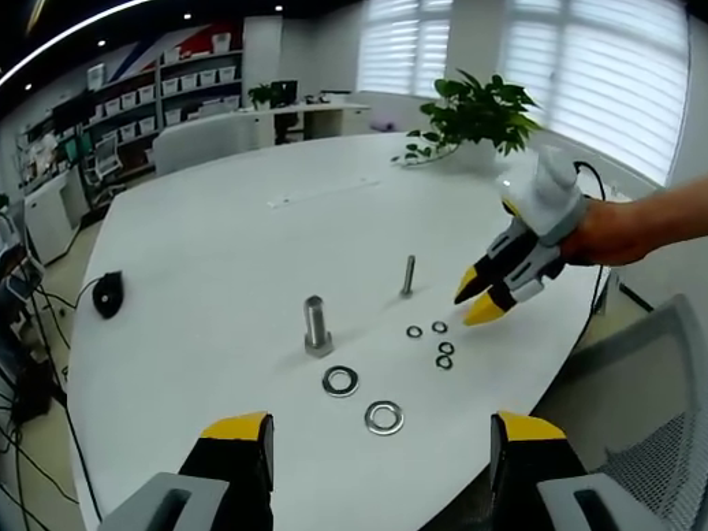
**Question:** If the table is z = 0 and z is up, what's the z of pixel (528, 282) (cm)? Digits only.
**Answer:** 10.0

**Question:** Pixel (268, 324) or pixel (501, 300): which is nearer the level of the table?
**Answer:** pixel (268, 324)

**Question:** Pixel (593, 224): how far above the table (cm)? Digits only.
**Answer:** 17.4

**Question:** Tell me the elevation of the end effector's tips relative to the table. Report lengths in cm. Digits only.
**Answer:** 13.3

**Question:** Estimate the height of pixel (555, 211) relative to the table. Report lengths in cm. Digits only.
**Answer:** 17.7

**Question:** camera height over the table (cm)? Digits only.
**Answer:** 25.3

